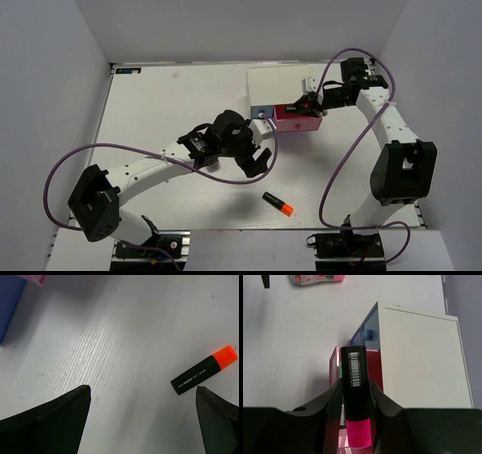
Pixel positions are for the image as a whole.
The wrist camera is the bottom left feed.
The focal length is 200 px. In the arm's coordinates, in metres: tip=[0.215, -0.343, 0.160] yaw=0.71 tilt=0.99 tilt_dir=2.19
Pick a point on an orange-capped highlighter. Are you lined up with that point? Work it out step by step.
Orange-capped highlighter: pixel (205, 371)
Where the gripper would land if lowered vertically: (133, 388)
Error right in the image ≈ 0.103 m
Error up in the image ≈ 0.025 m
Image right, in the arm's axes = (cos(yaw), sin(yaw)) = (cos(0.71), sin(0.71)) = (0.758, 0.652)
Image up, in the arm's axes = (-sin(yaw), cos(yaw)) = (-0.652, 0.758)
Move = error right × image right + error up × image up = 0.103 × (0.758, 0.652) + 0.025 × (-0.652, 0.758) = (0.062, 0.086) m
New position = tip + move = (0.215, -0.343) + (0.062, 0.086) = (0.277, -0.257) m
Distance to move = √(0.062² + 0.086²) = 0.106 m
Lined up (within 0.02 m)? 0.106 ≥ 0.02, so no
